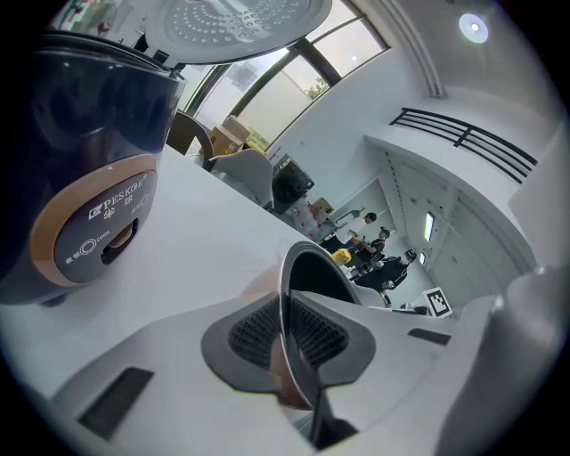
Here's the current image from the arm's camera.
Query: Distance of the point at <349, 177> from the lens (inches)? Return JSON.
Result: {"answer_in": 138.7}
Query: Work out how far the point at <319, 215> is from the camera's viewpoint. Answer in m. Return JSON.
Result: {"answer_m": 3.881}
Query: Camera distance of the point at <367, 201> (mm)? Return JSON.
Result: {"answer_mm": 4179}
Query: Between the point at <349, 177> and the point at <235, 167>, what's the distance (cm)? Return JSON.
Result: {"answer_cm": 350.6}
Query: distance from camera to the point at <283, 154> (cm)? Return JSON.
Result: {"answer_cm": 286.6}
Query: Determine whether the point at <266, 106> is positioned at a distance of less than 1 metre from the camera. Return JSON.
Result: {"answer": false}
